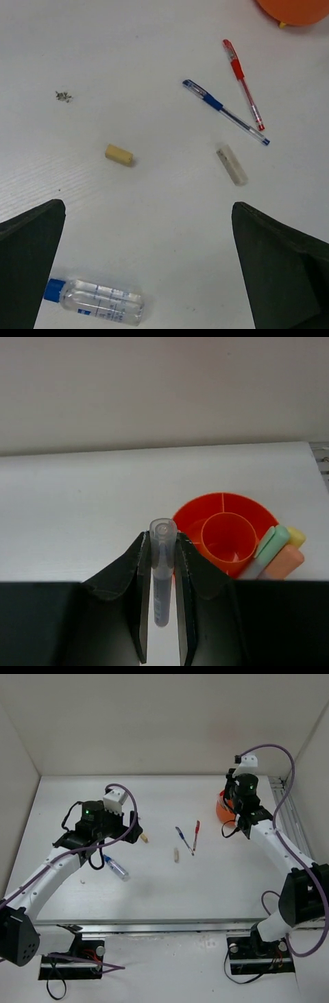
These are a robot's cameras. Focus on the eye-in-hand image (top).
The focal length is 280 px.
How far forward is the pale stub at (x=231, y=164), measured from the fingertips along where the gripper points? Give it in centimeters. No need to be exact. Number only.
16
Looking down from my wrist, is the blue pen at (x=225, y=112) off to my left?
No.
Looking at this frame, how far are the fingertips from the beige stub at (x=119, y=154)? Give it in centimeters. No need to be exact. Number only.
20
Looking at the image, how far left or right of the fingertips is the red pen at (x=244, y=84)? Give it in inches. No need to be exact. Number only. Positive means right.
5
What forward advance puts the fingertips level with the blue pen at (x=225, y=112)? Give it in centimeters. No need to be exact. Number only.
23
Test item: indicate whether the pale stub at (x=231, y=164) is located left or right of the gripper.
right
